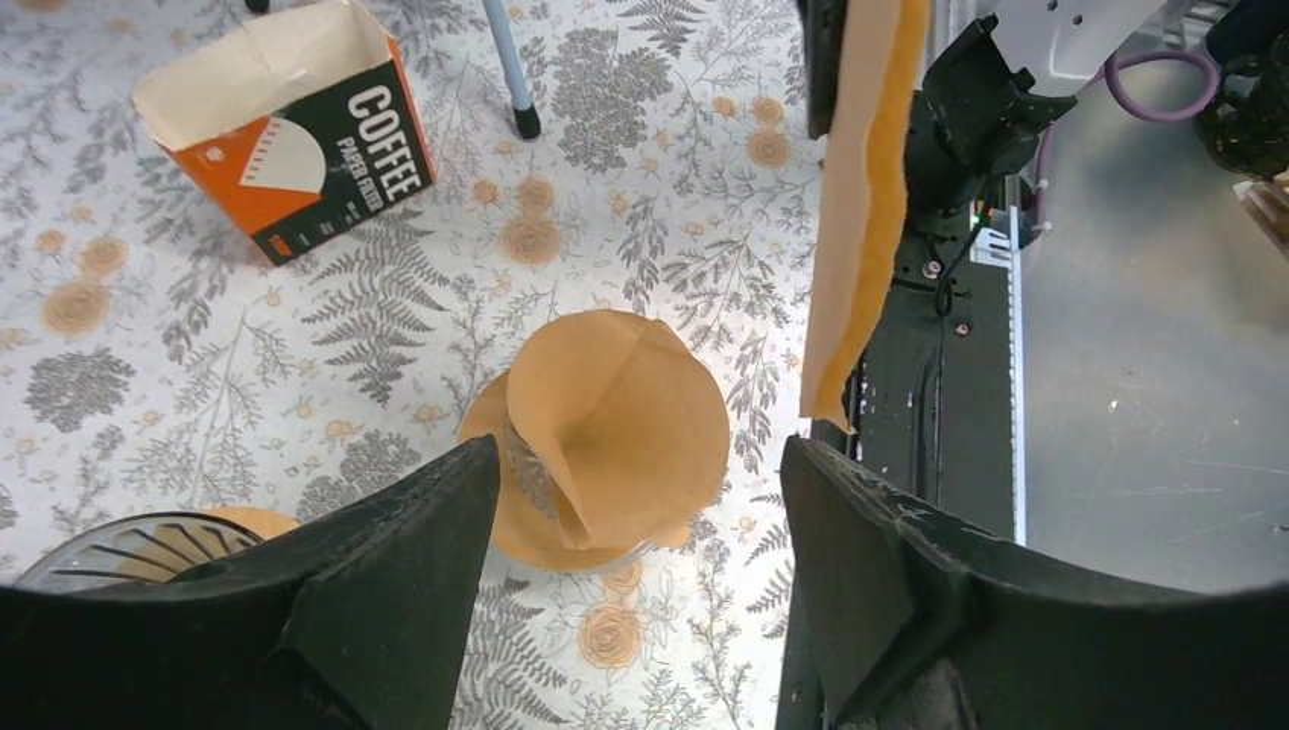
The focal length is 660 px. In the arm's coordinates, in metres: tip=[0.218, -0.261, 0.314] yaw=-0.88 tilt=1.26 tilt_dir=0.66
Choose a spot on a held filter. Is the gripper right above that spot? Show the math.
Held filter: pixel (861, 213)
Going straight down, the gripper lands at: (611, 536)
Gap right in the picture ≈ 0.027 m
Gap up in the picture ≈ 0.019 m
Picture right, in the arm's axes = (cos(yaw), sin(yaw)) = (cos(-0.88), sin(-0.88)) = (0.637, -0.771)
Picture up, in the arm's axes = (-sin(yaw), cos(yaw)) = (0.771, 0.637)
Move = gap right × picture right + gap up × picture up = 0.027 × (0.637, -0.771) + 0.019 × (0.771, 0.637) = (0.032, -0.009) m
Target = tip + move = (0.218, -0.261) + (0.032, -0.009) = (0.250, -0.270) m
Length of the move = √(0.032² + (-0.009)²) = 0.033 m
Lined up (within 0.02 m)? 0.033 ≥ 0.02, so no
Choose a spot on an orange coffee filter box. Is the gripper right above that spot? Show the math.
Orange coffee filter box: pixel (289, 128)
Going straight down, the gripper lands at: (611, 536)
Gap right in the picture ≈ -0.195 m
Gap up in the picture ≈ 0.240 m
Picture right, in the arm's axes = (cos(yaw), sin(yaw)) = (cos(-0.88), sin(-0.88)) = (0.637, -0.771)
Picture up, in the arm's axes = (-sin(yaw), cos(yaw)) = (0.771, 0.637)
Move = gap right × picture right + gap up × picture up = -0.195 × (0.637, -0.771) + 0.240 × (0.771, 0.637) = (0.061, 0.303) m
Target = tip + move = (0.218, -0.261) + (0.061, 0.303) = (0.279, 0.042) m
Length of the move = √(0.061² + 0.303²) = 0.309 m
Lined up (within 0.02 m)? 0.309 ≥ 0.02, so no
